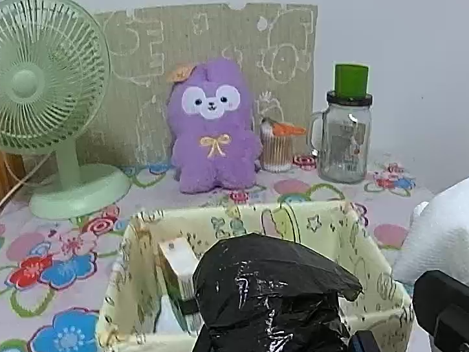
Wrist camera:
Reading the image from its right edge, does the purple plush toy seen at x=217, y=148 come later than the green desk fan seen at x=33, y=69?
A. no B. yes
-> A
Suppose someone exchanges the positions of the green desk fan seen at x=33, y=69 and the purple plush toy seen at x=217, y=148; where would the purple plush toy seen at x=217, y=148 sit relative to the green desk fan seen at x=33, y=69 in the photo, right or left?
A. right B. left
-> B
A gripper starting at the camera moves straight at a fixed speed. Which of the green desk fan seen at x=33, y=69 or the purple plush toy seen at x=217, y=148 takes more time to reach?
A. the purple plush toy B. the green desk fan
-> A
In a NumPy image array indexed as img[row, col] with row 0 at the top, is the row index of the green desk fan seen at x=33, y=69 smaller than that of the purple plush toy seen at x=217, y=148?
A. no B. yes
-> B
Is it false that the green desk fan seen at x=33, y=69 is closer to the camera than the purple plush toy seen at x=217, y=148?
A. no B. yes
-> A
